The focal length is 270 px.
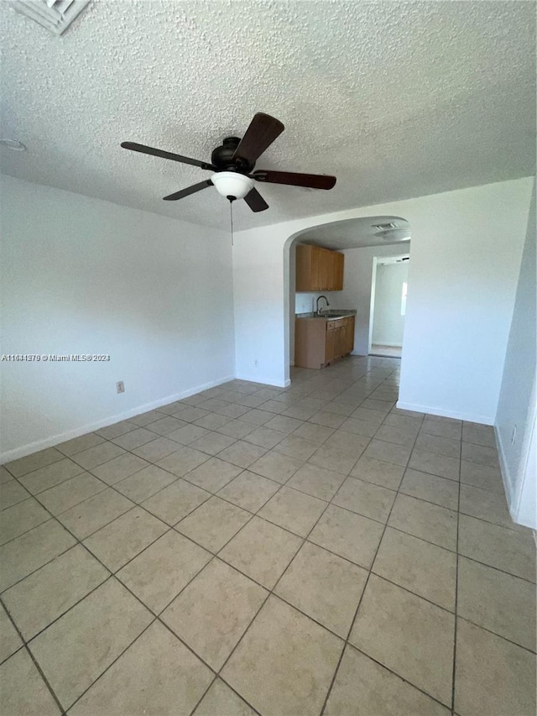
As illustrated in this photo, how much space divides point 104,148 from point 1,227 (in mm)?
1123

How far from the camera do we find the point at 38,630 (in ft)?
3.67

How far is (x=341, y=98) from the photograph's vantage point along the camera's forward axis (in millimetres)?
1355

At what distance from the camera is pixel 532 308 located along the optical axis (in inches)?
74.7

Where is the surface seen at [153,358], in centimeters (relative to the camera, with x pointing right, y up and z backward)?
(-141, -1, -329)

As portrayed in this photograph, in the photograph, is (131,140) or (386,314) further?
(386,314)

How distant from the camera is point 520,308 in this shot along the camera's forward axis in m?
2.26

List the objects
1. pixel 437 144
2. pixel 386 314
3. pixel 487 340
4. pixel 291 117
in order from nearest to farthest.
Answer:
1. pixel 291 117
2. pixel 437 144
3. pixel 487 340
4. pixel 386 314

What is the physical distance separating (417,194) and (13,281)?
372 cm

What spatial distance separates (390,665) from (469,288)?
293 centimetres

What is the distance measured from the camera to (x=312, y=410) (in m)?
3.22

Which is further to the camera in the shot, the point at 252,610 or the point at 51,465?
the point at 51,465

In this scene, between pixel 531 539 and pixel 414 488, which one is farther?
pixel 414 488

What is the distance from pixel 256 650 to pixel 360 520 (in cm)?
86

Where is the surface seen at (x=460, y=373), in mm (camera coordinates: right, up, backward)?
(2025, -160, -2848)

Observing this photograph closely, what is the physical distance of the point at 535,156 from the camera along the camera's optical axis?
194cm

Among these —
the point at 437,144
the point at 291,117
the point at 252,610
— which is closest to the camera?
the point at 252,610

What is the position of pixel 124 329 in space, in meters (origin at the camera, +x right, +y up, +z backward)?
(-1.59, 0.31, -2.97)

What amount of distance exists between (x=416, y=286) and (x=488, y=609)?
8.75 ft

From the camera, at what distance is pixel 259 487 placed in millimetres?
1945

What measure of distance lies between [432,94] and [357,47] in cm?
52

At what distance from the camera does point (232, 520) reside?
1.66m

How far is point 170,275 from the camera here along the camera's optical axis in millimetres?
3338
